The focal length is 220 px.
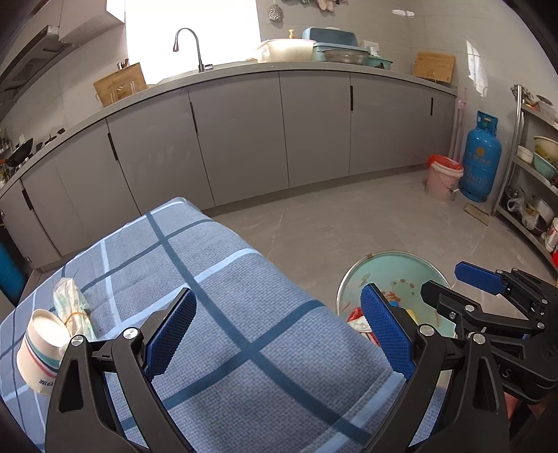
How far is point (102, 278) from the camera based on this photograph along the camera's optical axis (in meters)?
0.233

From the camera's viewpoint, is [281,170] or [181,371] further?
[281,170]

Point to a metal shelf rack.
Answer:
(528, 167)

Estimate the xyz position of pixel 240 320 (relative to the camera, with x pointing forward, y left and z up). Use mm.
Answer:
(186, 33, -85)

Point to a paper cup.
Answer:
[42,344]

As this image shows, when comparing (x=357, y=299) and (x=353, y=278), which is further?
(x=357, y=299)

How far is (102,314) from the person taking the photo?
0.187 m

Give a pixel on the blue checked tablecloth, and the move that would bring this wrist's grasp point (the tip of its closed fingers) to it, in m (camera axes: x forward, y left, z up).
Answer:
(243,313), offset (0.061, 0.030, -0.046)

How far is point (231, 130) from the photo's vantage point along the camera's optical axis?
941 mm

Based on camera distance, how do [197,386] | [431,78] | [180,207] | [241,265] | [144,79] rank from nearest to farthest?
[197,386] → [241,265] → [180,207] → [144,79] → [431,78]

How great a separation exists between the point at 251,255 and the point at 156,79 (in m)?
1.523

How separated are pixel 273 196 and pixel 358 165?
0.587 metres

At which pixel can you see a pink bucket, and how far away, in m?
(443, 177), 1.021 m

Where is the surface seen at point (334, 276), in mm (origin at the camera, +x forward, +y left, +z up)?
(826, -231, -192)

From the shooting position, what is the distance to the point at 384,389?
0.115 meters

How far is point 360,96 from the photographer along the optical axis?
3.259ft

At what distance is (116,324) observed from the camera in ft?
0.585

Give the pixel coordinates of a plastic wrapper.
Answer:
[71, 307]

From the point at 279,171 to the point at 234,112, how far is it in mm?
407

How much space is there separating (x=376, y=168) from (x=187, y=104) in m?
1.226

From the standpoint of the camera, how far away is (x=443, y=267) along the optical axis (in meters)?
0.760

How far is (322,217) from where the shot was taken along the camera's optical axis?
112.7 cm

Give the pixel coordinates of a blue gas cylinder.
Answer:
[481, 156]
